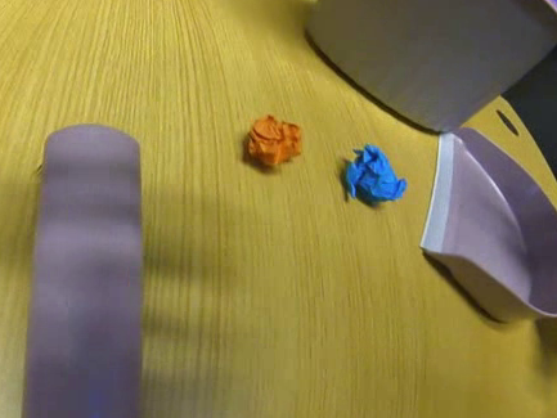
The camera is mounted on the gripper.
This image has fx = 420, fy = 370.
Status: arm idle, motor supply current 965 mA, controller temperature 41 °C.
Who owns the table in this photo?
The photo can't tell me who owns the table.

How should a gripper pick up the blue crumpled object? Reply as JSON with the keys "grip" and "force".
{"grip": "pinch it from both sides", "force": "light"}

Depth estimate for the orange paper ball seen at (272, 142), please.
Around 21.3 centimeters.

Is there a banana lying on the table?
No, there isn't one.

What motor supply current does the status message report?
The reported motor supply current is 965 mA.

